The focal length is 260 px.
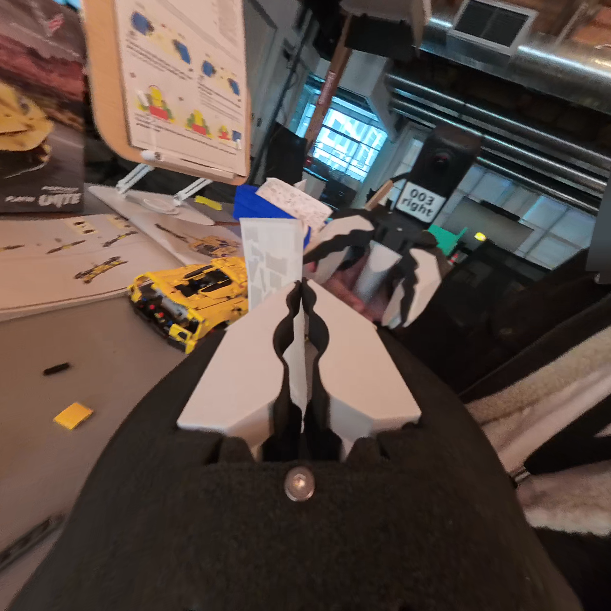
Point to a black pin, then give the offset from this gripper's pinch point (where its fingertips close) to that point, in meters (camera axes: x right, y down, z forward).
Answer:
[56, 368], offset (-0.217, 0.069, 0.071)

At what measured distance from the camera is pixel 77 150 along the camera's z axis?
39.9cm

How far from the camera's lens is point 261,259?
0.477ft

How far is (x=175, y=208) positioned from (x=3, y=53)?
344 millimetres

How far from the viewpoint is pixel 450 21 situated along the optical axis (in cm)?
268.8

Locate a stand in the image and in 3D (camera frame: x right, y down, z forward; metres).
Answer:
(178, 82), at (-0.233, -0.408, 0.470)

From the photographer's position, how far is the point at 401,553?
4.1cm

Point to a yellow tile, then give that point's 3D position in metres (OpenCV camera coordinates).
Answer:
(73, 415), at (-0.182, 0.086, 0.201)

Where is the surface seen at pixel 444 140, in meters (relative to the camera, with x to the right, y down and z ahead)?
(0.114, -0.135, 0.210)

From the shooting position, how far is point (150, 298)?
12.06 inches

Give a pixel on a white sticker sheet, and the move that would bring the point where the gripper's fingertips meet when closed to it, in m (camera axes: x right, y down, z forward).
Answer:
[272, 261], offset (-0.018, -0.010, -0.012)

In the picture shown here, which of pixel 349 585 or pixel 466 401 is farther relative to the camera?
pixel 466 401

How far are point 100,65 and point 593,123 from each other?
5.913 meters

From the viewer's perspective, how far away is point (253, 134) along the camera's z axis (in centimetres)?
491.0

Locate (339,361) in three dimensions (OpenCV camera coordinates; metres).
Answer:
(0.011, 0.018, 0.082)

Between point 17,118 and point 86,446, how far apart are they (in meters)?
0.421

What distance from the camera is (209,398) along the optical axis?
0.070m

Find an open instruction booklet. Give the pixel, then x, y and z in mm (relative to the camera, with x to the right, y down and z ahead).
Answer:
(66, 257), at (-314, -63, 337)

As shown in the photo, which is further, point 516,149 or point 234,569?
point 516,149

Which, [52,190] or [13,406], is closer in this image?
[13,406]

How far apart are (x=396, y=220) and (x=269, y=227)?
0.166 meters

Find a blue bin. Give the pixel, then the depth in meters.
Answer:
(251,205), 0.762 meters

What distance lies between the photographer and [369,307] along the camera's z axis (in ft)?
0.903
